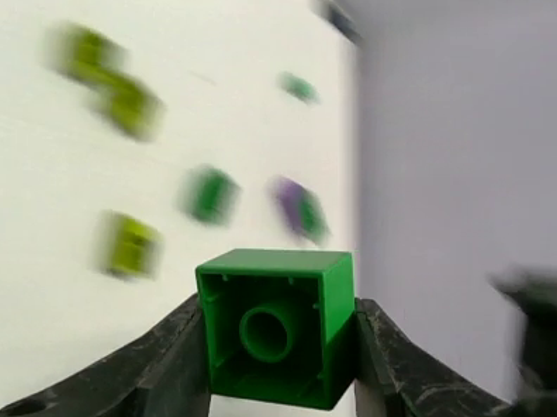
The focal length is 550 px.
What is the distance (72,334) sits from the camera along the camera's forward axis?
0.420m

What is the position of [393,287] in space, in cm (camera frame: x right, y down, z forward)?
(19.3, 13.3, 91.4)

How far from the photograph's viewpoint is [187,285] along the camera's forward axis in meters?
0.539

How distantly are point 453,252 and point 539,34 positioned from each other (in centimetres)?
35.8

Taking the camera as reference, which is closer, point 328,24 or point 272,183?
point 272,183

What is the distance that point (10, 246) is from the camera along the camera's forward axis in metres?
0.383

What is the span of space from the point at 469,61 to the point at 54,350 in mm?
756

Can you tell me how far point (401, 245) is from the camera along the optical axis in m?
0.914

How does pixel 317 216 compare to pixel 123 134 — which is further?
pixel 317 216

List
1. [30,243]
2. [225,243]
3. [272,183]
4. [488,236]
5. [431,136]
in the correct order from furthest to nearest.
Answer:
1. [431,136]
2. [488,236]
3. [272,183]
4. [225,243]
5. [30,243]

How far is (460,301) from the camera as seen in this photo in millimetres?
860

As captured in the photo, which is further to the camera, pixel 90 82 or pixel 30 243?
pixel 90 82

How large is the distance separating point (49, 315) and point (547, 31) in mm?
798

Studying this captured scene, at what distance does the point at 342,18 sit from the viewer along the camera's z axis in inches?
35.87

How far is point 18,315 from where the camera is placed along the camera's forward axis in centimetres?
38.5

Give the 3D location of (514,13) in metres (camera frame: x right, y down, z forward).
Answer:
(0.368, -0.304, 0.861)

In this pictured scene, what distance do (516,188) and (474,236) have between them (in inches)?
3.80

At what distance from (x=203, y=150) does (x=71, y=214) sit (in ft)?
0.590

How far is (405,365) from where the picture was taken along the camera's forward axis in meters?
0.093

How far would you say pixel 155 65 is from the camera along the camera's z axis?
51.9cm

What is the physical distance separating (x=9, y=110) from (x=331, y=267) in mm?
344

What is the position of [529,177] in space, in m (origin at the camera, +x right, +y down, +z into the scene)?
(0.383, -0.047, 0.827)

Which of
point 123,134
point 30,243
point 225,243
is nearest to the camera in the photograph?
point 30,243
